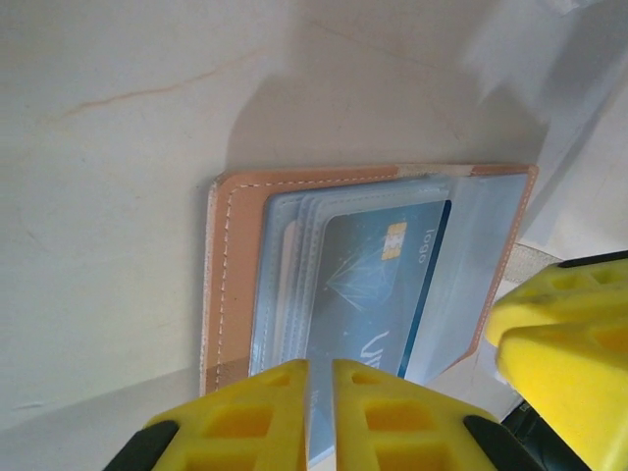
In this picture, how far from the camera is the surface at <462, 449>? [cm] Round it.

It's about 6 centimetres away.

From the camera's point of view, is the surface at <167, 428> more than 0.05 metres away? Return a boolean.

True

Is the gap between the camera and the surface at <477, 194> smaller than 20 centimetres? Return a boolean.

True

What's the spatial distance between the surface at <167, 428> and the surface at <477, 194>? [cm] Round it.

It comes to 13 centimetres.

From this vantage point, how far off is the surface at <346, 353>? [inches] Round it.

About 5 inches from the camera.

